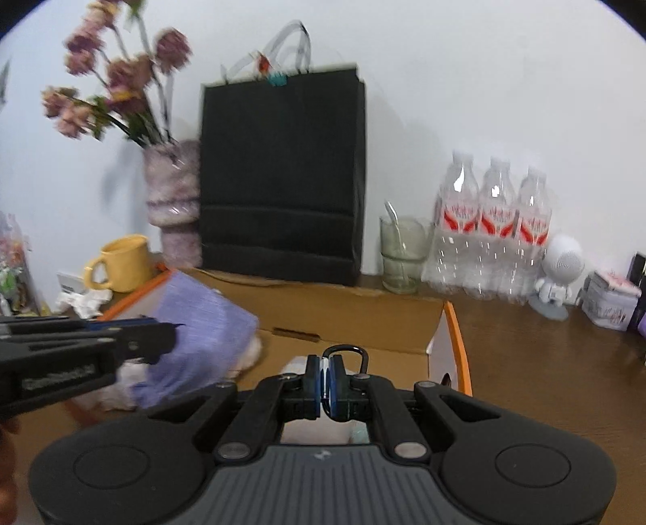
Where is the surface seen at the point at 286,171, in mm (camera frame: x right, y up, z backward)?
(-51, 164, -387)

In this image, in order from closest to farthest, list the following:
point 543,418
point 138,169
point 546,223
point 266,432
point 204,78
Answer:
point 266,432
point 543,418
point 546,223
point 204,78
point 138,169

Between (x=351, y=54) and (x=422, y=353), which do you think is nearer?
(x=422, y=353)

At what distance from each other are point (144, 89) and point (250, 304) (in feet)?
1.228

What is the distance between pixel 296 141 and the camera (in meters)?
0.365

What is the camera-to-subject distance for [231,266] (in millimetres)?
471

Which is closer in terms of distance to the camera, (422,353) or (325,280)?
(422,353)

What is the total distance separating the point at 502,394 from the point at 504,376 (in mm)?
32

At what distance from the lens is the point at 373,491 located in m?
0.044

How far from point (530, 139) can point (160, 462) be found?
1.817 ft

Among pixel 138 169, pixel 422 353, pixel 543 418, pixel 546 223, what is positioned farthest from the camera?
pixel 138 169

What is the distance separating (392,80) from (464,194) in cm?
21.7

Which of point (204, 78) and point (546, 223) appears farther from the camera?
point (204, 78)

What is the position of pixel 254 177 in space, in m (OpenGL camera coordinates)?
(-0.100, 0.164, -0.404)

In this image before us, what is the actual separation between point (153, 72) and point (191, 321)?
1.280 feet

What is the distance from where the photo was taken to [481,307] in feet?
1.394

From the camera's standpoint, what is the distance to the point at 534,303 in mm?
422

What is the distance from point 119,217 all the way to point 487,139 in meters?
0.864

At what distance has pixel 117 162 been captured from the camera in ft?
1.940

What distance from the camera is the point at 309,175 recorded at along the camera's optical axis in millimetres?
378

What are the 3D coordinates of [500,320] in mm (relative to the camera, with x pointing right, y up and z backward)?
(262, -44, -391)

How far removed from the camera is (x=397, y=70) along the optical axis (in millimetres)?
371

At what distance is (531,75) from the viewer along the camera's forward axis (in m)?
0.300
